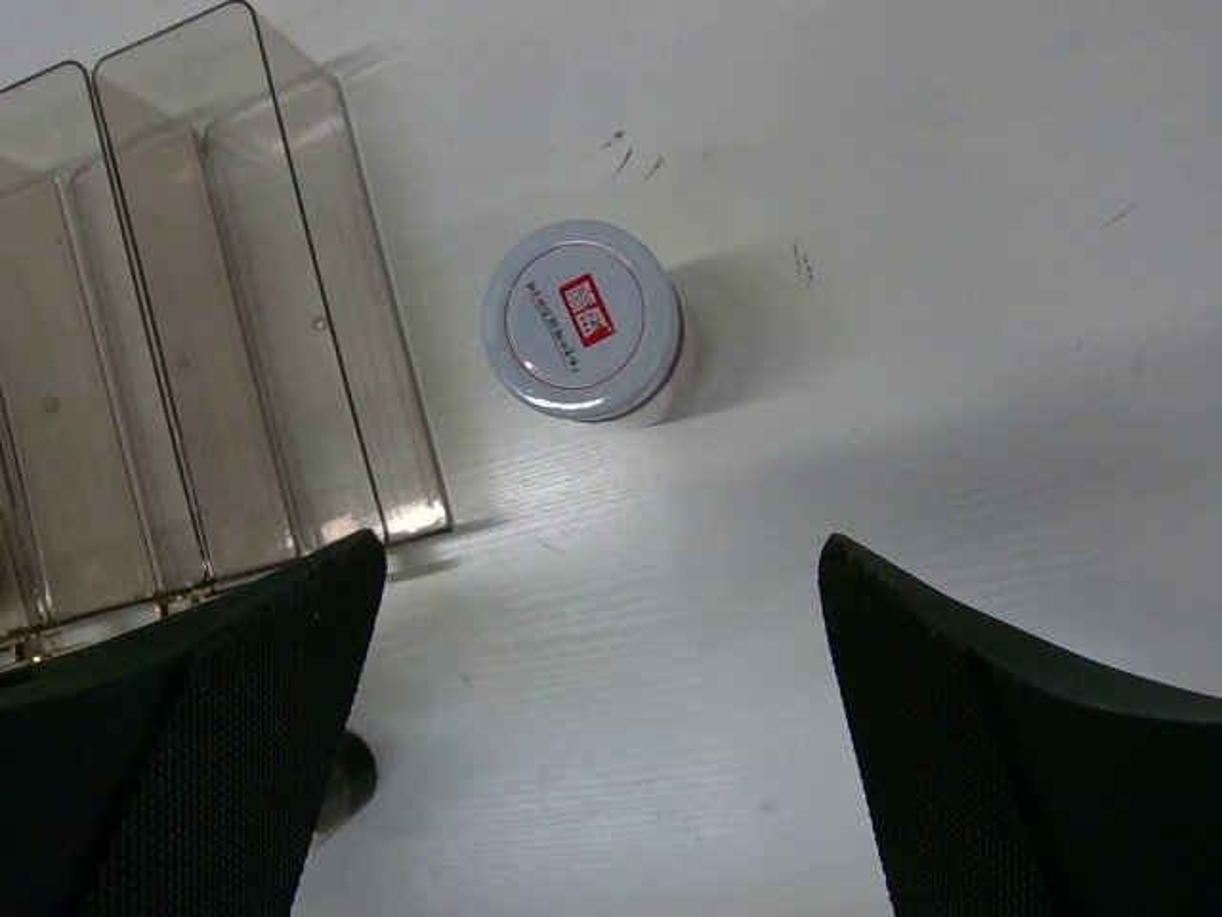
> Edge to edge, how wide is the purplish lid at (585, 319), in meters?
About 0.060 m.
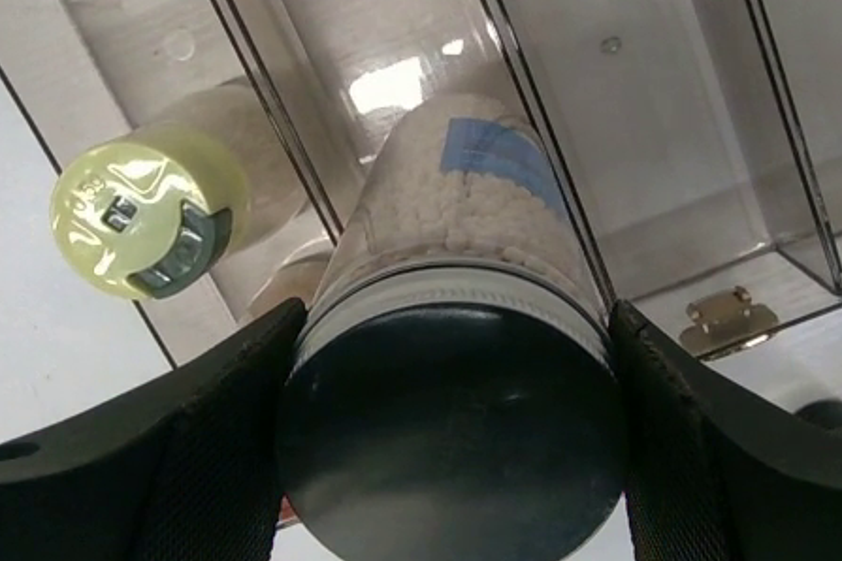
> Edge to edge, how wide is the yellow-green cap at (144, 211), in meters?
About 0.055 m.
